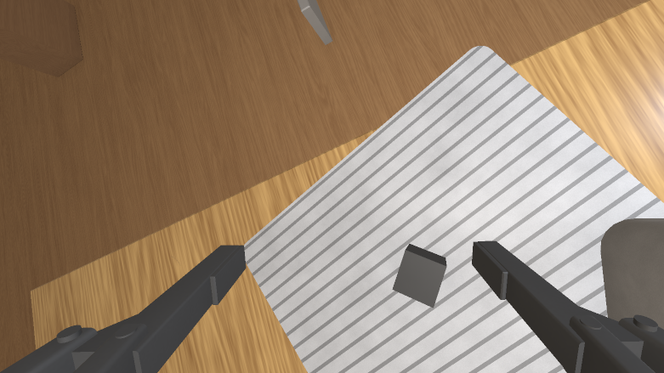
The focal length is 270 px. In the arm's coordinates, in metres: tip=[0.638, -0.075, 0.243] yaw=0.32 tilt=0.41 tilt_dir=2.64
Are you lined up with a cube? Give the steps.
Cube: at (420, 274)
Going straight down, the gripper lands at: (399, 226)
Error right in the picture: about 0.021 m
Error up in the picture: about -0.036 m
Picture right, in the arm's axes = (cos(yaw), sin(yaw)) = (cos(0.32), sin(0.32)) = (0.949, 0.315)
Picture up, in the arm's axes = (-sin(yaw), cos(yaw)) = (-0.315, 0.949)
Move = error right * picture right + error up * picture up = 0.021 * (0.949, 0.315) + (-0.036) * (-0.315, 0.949) = (0.031, -0.028) m
Target = tip + move = (0.638, -0.075) + (0.031, -0.028) = (0.669, -0.103) m
Length of the move = sqrt(0.031^2 + (-0.028)^2) = 0.042 m
Lined up (within 0.02 m)? 0.042 >= 0.02, so no
